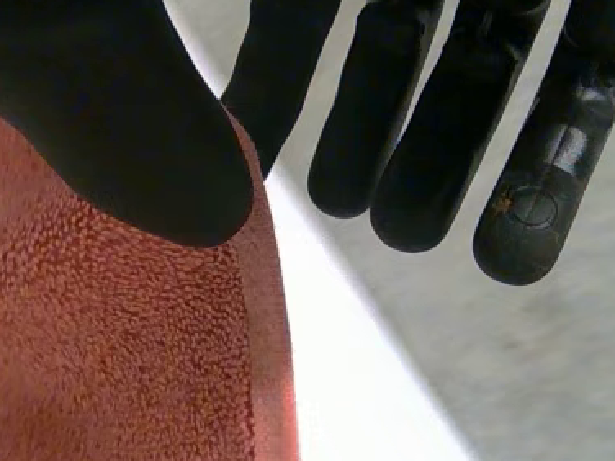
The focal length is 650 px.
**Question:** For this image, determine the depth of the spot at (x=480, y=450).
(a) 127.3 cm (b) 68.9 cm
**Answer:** b

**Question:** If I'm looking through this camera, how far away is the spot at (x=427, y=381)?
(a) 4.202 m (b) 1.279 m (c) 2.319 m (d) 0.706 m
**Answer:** d

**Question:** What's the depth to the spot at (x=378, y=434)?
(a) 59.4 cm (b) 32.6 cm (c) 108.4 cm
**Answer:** a

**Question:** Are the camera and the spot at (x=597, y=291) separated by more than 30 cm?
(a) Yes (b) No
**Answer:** a

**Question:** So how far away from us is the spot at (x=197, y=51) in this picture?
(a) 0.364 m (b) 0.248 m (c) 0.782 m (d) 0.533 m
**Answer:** c

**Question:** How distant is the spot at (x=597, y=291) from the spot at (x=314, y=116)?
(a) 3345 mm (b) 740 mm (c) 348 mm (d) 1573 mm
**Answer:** c

